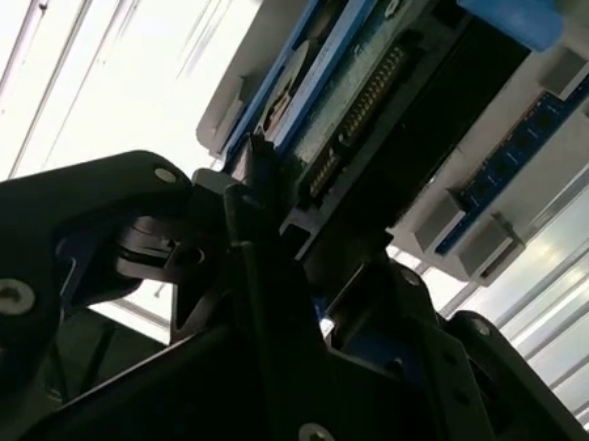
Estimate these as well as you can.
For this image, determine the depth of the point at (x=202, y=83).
29.1 centimetres
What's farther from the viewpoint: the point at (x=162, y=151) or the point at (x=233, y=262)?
the point at (x=162, y=151)
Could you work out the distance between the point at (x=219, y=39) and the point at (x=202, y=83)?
2.6 centimetres
